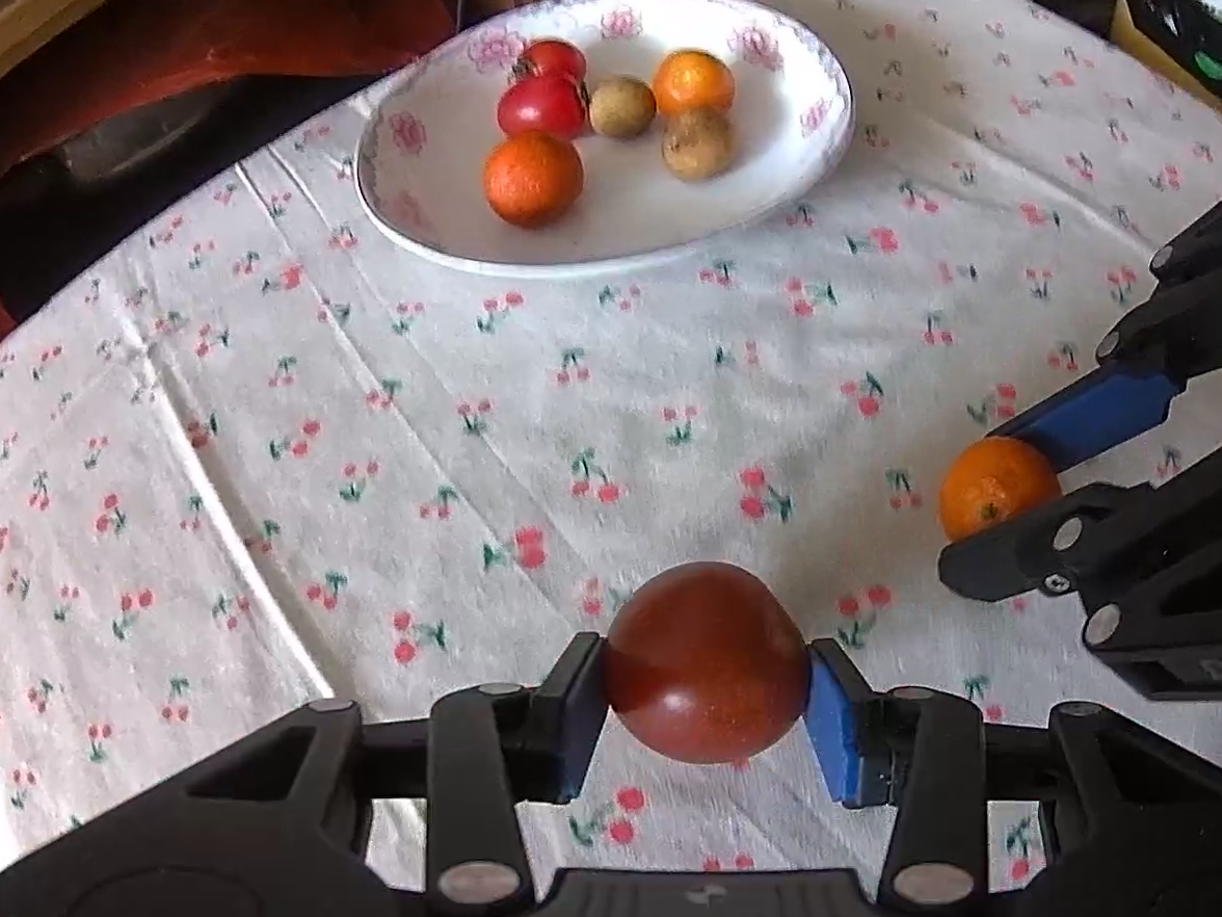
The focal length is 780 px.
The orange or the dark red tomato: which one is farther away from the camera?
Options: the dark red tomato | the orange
the orange
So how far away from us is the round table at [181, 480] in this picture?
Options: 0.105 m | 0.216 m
0.216 m
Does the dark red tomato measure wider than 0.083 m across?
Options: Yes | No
No
